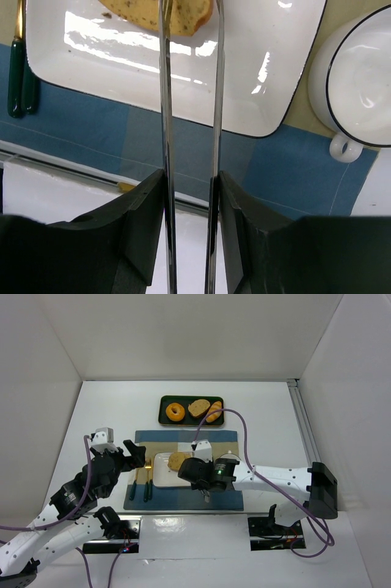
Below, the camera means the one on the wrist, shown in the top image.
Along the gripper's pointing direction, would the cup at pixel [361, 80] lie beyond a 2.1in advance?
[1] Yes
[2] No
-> 1
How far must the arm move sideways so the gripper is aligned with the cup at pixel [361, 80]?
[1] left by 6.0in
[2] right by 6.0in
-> 2
